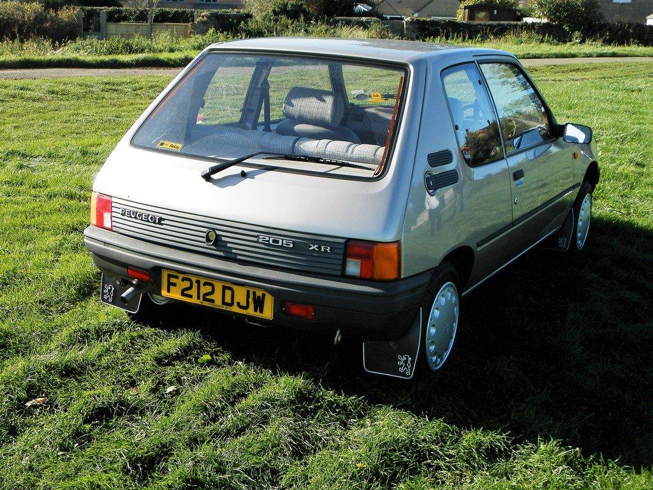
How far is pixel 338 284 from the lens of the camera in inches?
132

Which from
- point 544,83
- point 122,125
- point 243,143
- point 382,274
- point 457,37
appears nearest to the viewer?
point 382,274

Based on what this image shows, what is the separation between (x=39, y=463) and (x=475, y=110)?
2981 millimetres

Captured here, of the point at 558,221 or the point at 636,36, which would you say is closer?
the point at 558,221

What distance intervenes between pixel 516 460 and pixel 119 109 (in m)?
10.8

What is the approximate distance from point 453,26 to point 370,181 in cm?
3508

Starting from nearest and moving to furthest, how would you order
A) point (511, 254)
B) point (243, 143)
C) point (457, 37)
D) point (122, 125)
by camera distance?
point (243, 143) < point (511, 254) < point (122, 125) < point (457, 37)

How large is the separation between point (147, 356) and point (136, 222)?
775mm

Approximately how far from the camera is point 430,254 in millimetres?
3621

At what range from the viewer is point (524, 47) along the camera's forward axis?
100ft

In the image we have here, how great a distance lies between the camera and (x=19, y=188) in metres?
7.20

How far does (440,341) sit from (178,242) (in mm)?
1520

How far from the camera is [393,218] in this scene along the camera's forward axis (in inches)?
132

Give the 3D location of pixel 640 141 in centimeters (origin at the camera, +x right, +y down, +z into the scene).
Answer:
(471, -155, 1081)

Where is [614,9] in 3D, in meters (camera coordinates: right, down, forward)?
(24.59, -20.13, 61.62)

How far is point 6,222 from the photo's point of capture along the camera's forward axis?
20.1 feet

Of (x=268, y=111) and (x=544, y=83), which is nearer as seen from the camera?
(x=268, y=111)

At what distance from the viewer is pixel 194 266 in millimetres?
3594

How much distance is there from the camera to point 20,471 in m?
3.06

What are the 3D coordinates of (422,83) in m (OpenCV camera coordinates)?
(0.50, -0.84, 3.73)

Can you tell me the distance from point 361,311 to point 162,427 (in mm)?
1087

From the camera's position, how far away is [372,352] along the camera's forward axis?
3775 mm

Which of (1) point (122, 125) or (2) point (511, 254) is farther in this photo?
(1) point (122, 125)
